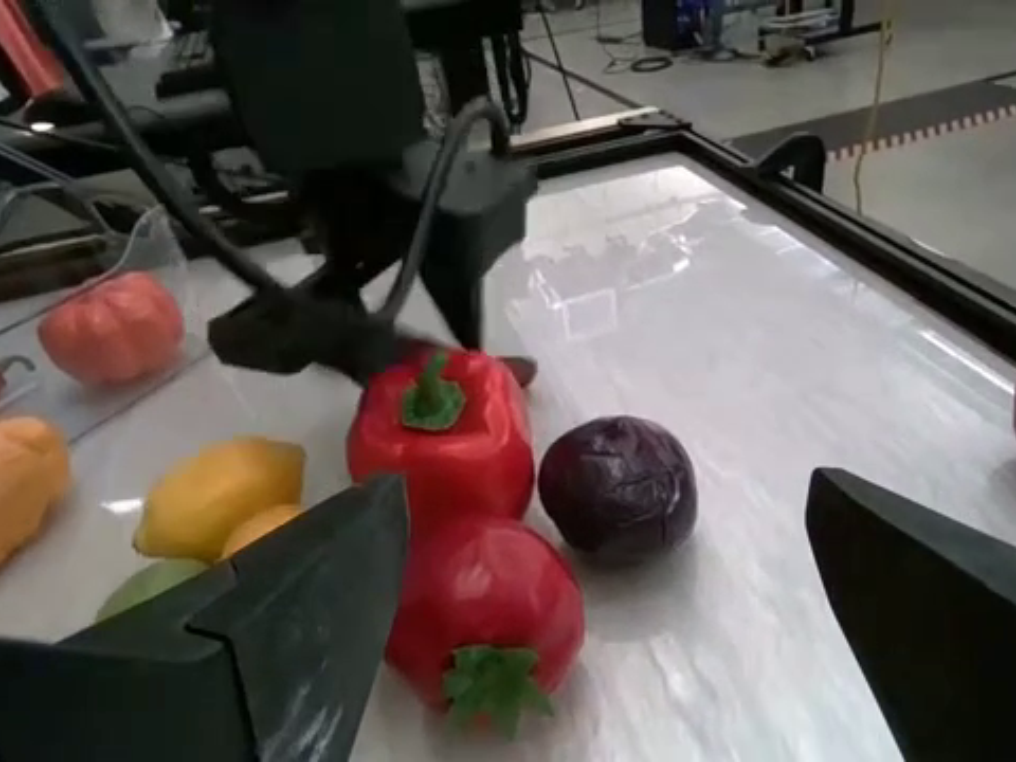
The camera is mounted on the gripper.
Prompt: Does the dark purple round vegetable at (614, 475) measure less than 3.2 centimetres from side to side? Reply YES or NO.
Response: NO.

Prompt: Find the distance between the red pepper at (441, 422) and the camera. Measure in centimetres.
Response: 26.9

